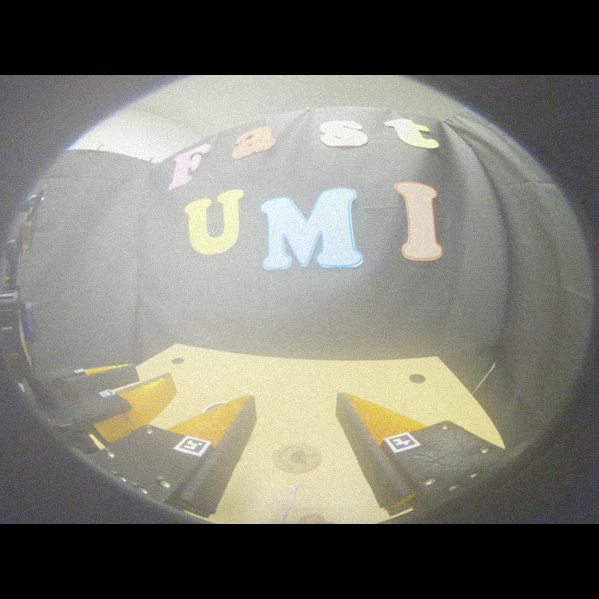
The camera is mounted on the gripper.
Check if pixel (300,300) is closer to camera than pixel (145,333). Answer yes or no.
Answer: yes
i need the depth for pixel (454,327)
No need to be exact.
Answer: 552 millimeters
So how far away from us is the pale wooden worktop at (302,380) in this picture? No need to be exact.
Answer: 564 millimeters
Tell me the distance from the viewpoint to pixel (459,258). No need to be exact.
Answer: 514 millimeters
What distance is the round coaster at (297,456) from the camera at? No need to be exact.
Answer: 268 millimeters
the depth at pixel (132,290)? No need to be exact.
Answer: 828 millimeters
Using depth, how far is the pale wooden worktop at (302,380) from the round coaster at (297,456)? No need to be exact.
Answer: 302 millimeters
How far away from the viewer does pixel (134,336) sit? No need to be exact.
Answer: 856 millimeters
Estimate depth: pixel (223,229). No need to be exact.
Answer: 763 millimeters
